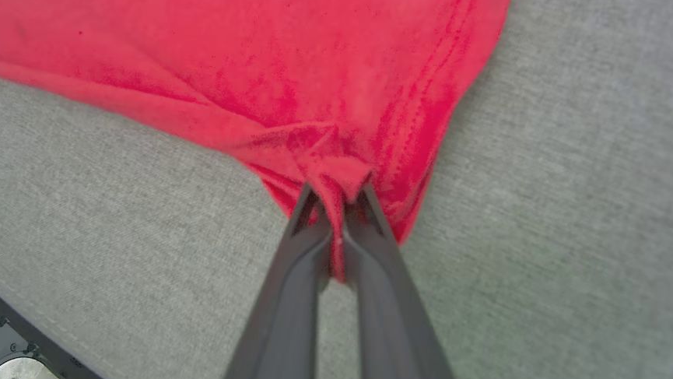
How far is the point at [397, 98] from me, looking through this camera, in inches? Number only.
4.8
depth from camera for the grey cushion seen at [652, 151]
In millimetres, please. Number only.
114
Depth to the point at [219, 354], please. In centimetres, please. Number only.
12.9
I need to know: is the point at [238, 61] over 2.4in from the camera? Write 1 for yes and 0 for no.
1
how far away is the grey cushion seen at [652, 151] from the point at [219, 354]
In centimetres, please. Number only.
15.0
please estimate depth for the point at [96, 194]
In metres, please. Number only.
0.140
